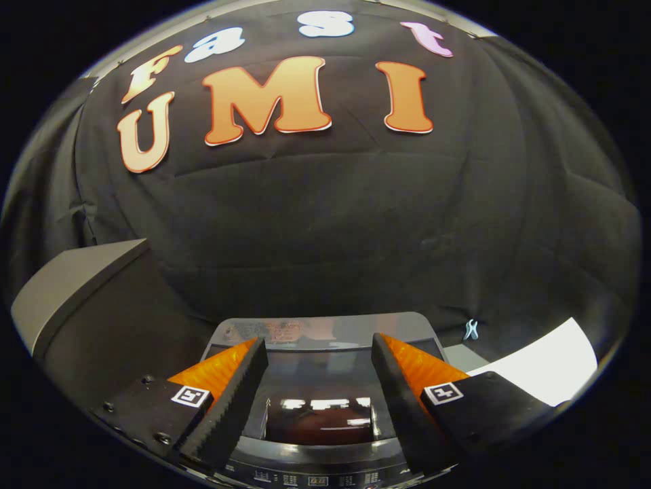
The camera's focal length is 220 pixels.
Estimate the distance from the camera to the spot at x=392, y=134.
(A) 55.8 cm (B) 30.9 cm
(A) 55.8 cm
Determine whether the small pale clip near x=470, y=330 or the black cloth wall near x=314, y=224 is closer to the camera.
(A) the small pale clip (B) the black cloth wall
(B) the black cloth wall
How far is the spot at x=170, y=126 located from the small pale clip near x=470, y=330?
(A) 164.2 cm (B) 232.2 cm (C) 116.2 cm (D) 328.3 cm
(A) 164.2 cm
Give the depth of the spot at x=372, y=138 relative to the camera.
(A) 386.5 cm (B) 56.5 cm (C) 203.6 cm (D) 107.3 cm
(B) 56.5 cm
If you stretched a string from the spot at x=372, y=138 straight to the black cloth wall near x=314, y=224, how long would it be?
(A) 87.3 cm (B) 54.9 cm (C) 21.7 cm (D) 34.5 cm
(D) 34.5 cm
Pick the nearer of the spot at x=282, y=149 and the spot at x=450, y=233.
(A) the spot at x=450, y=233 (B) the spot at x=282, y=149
(B) the spot at x=282, y=149
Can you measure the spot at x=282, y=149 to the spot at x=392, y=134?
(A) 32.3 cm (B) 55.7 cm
(A) 32.3 cm
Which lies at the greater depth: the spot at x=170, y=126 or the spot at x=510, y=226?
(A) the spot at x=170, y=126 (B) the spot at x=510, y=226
(B) the spot at x=510, y=226
